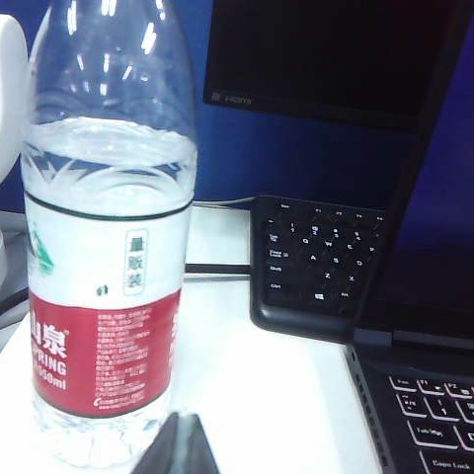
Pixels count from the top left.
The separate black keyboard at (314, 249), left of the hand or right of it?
right
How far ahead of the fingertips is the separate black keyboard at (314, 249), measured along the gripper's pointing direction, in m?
approx. 0.250 m
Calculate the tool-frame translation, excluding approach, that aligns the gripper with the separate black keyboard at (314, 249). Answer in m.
right: 0.077 m / down: 0.105 m
